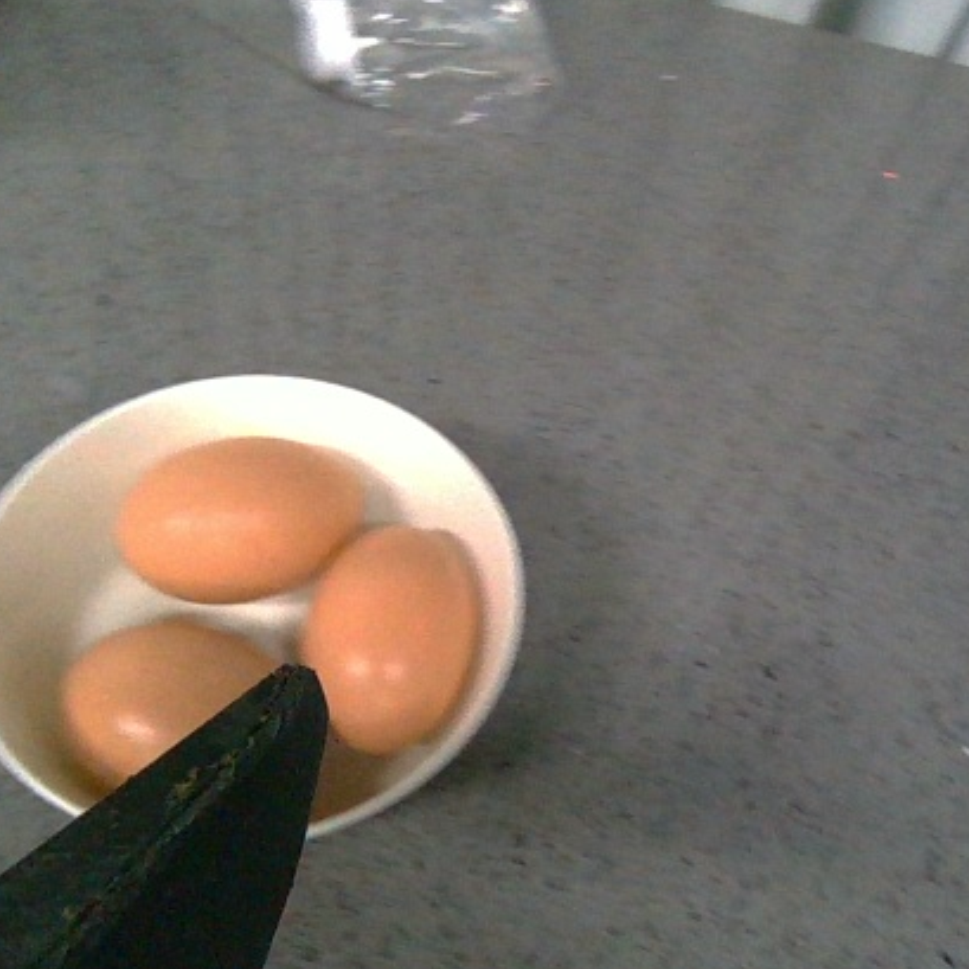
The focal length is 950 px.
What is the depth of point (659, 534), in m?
0.30
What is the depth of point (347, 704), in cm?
21.0
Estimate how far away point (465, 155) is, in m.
0.39
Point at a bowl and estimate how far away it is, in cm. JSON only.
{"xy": [46, 586], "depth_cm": 21.5}
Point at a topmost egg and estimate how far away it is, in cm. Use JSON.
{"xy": [235, 520], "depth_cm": 22.4}
